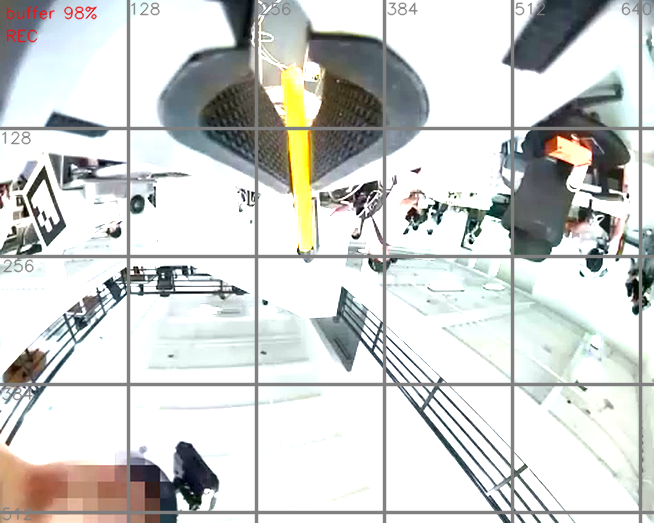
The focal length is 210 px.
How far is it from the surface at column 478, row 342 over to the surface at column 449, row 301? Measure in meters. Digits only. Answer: 1.54
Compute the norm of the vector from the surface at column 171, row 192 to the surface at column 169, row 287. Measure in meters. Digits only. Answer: 3.21
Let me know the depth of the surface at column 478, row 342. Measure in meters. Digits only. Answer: 2.74
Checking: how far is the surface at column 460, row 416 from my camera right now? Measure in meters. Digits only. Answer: 2.06
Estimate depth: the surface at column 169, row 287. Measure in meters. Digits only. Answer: 5.03
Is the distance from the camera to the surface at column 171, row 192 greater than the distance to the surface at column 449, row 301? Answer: no
